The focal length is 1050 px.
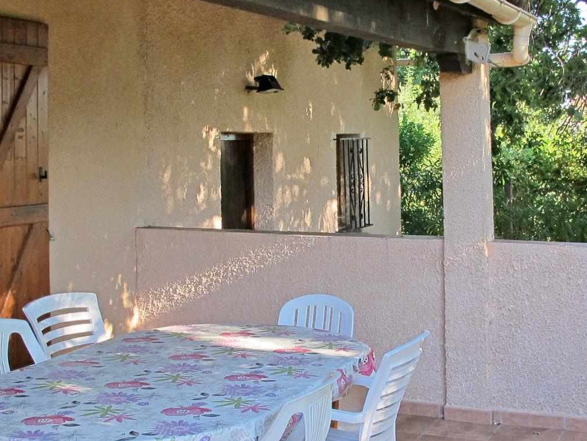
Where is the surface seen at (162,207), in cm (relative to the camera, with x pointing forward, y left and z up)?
(764, 95, 9)

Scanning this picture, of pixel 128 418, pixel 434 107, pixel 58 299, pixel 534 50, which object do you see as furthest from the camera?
pixel 434 107

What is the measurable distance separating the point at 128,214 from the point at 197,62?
1482 millimetres

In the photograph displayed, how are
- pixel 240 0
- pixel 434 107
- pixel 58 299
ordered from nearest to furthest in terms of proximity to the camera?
pixel 240 0
pixel 58 299
pixel 434 107

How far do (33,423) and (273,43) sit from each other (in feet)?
20.6

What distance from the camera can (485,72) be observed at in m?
6.40

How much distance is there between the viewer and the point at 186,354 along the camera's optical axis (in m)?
4.61

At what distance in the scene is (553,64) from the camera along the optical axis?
874cm

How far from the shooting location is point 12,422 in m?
3.46

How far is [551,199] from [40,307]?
14.7 ft

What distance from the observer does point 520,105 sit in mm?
9007

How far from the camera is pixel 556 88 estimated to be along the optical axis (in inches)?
342

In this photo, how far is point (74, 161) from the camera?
6746mm

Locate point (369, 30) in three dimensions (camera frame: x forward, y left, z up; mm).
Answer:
(5404, -387, 957)

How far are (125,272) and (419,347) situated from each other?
3529 millimetres

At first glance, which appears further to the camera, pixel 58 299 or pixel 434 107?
pixel 434 107

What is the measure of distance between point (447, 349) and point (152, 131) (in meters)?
2.72

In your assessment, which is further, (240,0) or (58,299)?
(58,299)

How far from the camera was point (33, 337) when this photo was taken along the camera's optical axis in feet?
16.7

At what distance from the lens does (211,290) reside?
277 inches

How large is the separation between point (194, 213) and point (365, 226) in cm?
370

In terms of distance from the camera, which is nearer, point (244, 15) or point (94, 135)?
point (94, 135)

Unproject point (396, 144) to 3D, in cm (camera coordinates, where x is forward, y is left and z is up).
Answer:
(1269, -124, 90)
